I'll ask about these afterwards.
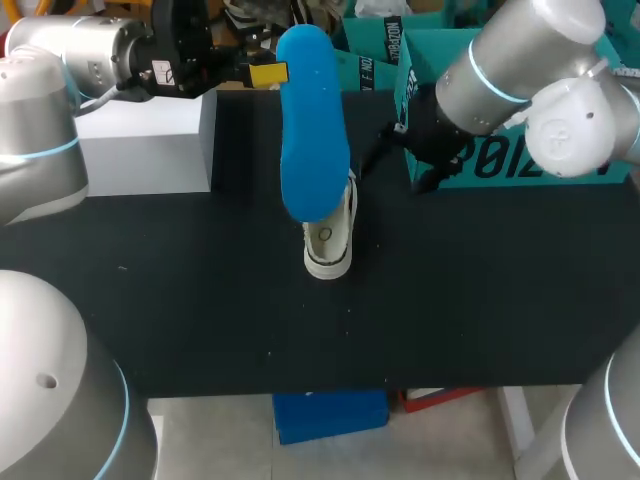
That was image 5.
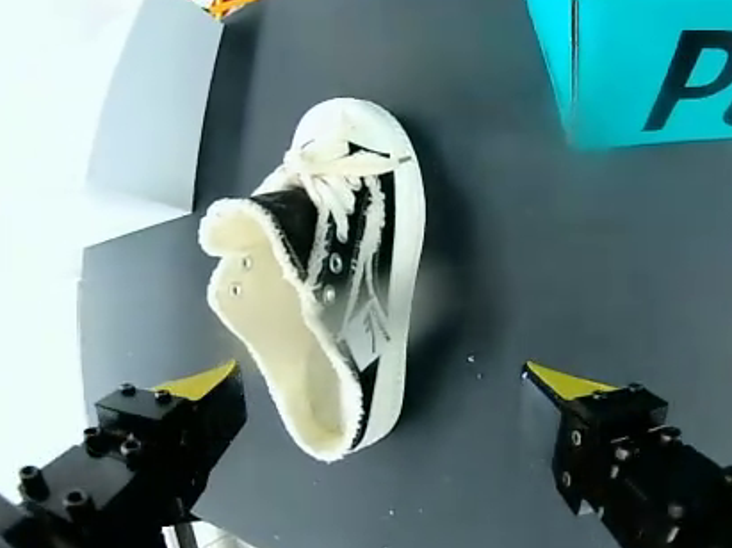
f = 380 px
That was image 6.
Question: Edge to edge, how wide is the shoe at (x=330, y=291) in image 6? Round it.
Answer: 0.13 m

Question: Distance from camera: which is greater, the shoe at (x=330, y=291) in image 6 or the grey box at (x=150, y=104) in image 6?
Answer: the grey box

